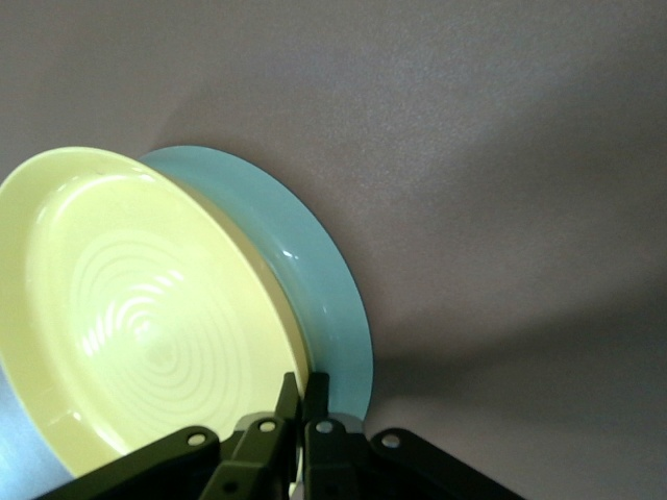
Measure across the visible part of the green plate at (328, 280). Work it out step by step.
True size ≈ 12.7 cm
Edges: (196, 147), (372, 378)
Size in the image = √((372 − 196)² + (378 − 147)²) = 290 px
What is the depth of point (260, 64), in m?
0.157
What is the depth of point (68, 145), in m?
0.222
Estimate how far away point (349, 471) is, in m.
0.093
